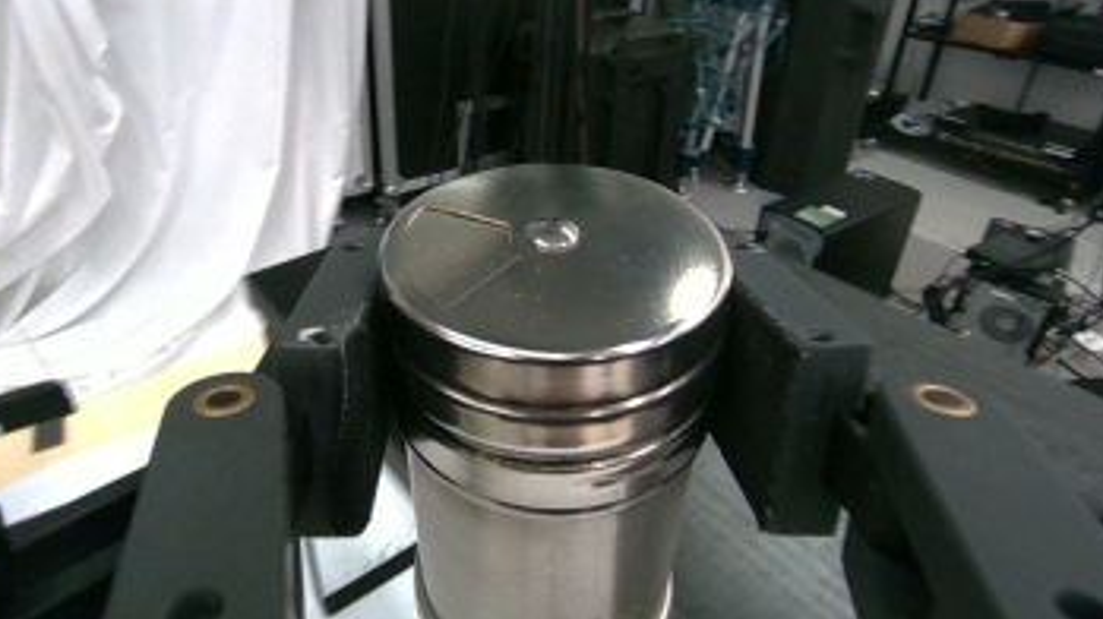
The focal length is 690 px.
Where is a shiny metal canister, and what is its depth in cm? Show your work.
Location: (557, 266)
Edge pixels: (402, 393), (709, 393)
Size in the image = 709 - 402 = 307 px
Real size ≈ 3.5 cm
Depth = focal length · real size / size in the image = 690 · 3.5 / 307 = 7.9 cm
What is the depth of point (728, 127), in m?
2.358
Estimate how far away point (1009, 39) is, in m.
2.333
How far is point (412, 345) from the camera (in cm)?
7.5
